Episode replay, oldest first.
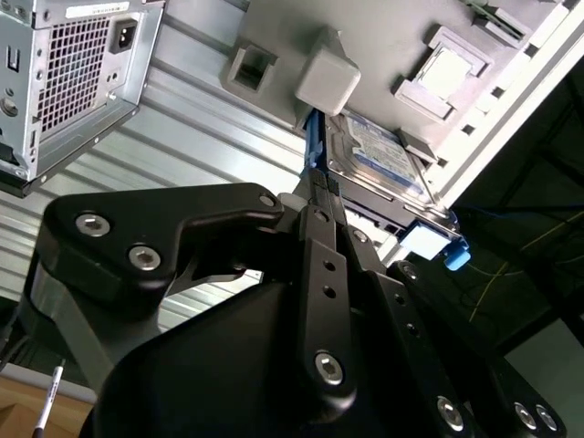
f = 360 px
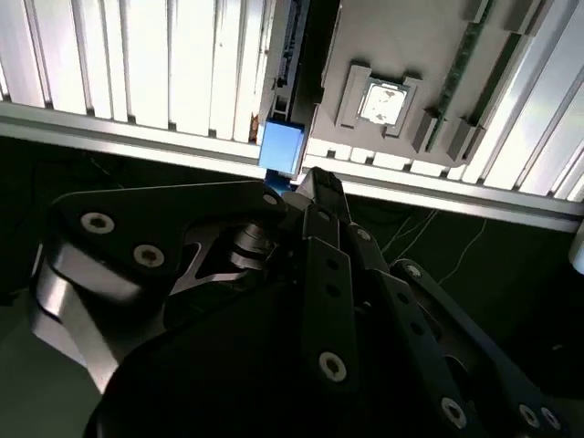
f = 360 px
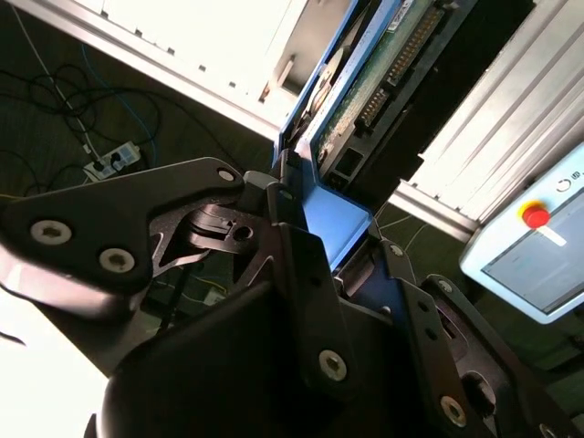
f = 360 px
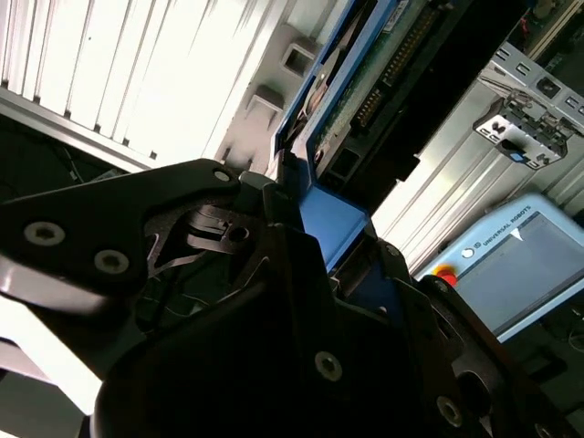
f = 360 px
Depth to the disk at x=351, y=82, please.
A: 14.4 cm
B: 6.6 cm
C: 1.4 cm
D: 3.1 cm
A
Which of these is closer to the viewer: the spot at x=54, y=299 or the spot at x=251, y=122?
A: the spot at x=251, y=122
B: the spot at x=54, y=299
B
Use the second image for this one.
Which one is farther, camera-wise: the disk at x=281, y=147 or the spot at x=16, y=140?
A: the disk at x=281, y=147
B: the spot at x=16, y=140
B
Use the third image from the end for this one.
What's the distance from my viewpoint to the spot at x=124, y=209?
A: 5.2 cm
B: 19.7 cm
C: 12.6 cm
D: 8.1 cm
D
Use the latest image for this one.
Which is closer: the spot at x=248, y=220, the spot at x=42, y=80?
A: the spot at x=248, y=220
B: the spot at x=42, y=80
A
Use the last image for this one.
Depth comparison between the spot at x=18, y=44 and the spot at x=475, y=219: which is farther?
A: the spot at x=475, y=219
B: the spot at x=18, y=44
A
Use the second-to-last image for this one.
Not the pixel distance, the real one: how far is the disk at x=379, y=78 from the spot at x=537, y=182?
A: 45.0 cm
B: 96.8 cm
A
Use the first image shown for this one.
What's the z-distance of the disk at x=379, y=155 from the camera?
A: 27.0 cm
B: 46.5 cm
A
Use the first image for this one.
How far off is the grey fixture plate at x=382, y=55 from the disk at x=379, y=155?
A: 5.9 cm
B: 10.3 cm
B
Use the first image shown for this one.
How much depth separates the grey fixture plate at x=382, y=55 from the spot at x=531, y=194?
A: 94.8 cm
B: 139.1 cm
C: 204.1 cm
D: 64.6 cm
A
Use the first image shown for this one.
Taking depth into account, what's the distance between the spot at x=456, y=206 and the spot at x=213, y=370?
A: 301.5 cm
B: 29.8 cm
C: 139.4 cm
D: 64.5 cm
C
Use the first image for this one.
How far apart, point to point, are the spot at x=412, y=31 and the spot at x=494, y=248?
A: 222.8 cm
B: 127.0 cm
B
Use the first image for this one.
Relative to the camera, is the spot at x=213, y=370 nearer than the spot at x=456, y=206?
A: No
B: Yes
B
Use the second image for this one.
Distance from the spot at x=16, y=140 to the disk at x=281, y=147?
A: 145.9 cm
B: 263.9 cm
A
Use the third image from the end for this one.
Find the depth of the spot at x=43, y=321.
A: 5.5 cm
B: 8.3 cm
B
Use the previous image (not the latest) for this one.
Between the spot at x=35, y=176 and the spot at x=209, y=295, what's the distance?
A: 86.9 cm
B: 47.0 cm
A
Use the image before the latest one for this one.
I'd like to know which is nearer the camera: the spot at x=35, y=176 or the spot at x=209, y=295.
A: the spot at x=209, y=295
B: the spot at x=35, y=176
B
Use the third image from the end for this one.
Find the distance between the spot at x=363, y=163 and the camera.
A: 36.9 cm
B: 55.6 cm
A
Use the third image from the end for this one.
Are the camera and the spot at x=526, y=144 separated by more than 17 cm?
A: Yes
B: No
A
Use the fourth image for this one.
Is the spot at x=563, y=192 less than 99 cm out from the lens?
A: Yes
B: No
A
